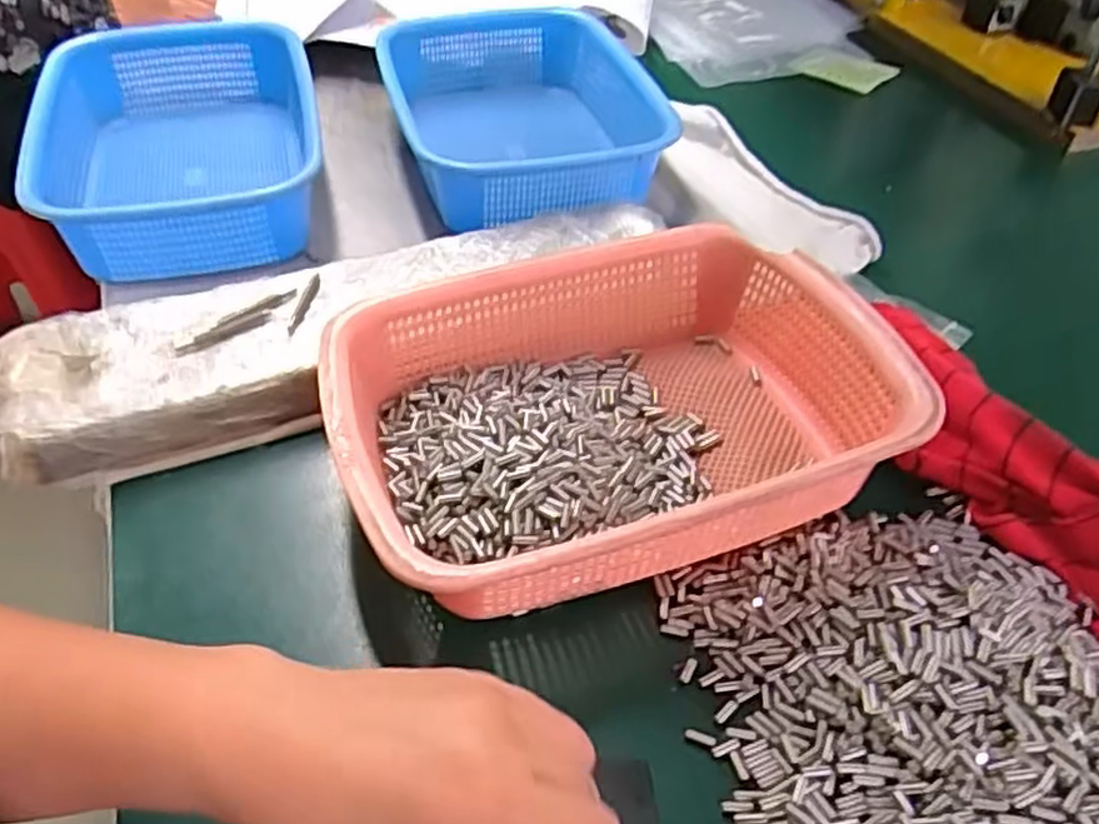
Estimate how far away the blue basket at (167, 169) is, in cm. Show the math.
Endpoints: (18, 154), (322, 154)
Physical size ≈ 24.3 cm
Apparent size = 322 - 18 = 304 px
Focal length ≈ 850 px
Depth = focal length · physical size / apparent size = 850 · 24.3 / 304 = 67.9 cm
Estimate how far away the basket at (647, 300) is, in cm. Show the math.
Endpoints: (344, 496), (903, 339)
Physical size ≈ 32.2 cm
Apparent size = √((903 - 344)² + (496 - 339)²) = 581 px
Depth = focal length · physical size / apparent size = 850 · 32.2 / 581 = 47.1 cm
